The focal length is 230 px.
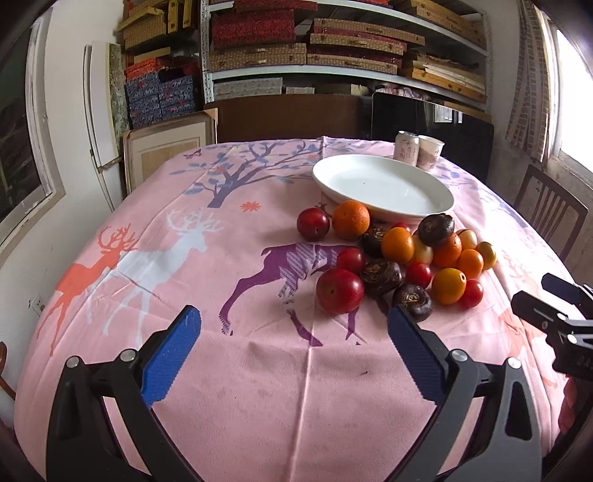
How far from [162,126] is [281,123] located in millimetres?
711

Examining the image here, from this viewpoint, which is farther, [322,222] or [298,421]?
[322,222]

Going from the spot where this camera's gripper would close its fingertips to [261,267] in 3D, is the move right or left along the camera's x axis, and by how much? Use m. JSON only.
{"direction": "left", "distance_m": 0.034}

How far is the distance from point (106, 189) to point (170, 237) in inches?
50.58

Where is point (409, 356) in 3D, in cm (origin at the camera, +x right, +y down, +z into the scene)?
(5.1, 5.0, 8.2)

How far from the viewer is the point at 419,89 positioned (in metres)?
1.062

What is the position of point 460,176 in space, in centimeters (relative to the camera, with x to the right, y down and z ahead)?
(44.5, -18.2, 46.9)

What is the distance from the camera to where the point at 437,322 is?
0.179 meters

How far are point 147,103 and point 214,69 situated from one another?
53.0 centimetres

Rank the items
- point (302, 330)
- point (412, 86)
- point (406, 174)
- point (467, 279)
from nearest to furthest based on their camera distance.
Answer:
point (302, 330)
point (467, 279)
point (406, 174)
point (412, 86)

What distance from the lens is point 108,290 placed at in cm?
20.2

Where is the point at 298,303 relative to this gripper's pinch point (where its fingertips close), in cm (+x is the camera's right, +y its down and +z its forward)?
(0.5, 2.1, 7.9)

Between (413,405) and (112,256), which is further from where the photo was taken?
(112,256)

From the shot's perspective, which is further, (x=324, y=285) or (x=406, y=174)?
(x=406, y=174)

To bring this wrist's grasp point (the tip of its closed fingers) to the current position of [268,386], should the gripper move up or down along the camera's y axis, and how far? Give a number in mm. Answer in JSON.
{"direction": "down", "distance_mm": 70}

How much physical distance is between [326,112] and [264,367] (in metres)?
1.285

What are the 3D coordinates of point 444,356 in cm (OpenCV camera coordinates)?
(5.6, 4.1, 6.3)

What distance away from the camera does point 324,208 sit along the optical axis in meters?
0.337

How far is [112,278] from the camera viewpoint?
0.718ft

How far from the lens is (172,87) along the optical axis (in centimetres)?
102.4

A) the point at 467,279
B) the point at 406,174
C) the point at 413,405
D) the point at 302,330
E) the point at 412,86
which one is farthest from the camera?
the point at 412,86

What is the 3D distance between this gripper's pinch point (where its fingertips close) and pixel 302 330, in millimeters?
69

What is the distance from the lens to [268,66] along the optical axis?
963 millimetres

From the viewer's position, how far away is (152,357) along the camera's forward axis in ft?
0.208

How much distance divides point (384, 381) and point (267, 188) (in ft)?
1.137

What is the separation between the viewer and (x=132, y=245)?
0.893ft

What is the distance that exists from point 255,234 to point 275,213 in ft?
0.180
